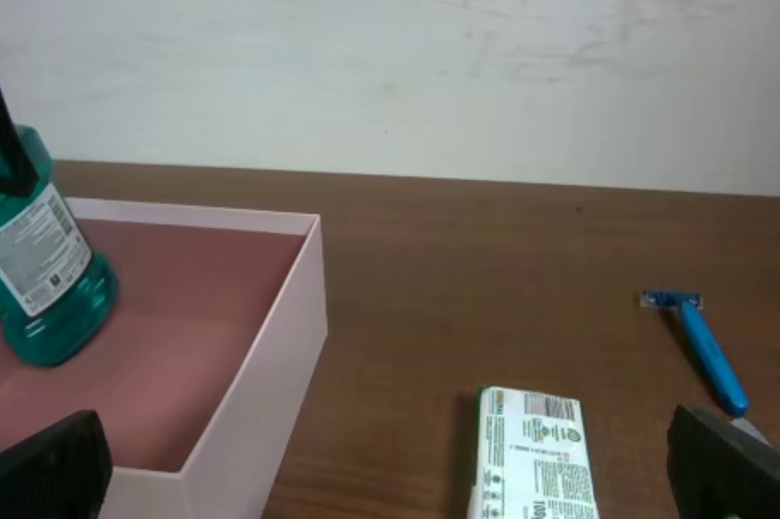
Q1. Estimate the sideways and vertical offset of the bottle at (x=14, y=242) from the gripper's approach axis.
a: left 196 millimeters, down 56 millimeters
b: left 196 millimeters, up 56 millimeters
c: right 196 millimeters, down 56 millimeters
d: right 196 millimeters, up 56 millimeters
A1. a

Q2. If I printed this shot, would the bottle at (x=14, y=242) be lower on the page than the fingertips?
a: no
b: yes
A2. a

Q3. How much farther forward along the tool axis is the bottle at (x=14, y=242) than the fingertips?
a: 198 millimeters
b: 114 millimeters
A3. a

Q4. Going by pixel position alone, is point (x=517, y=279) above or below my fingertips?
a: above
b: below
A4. a

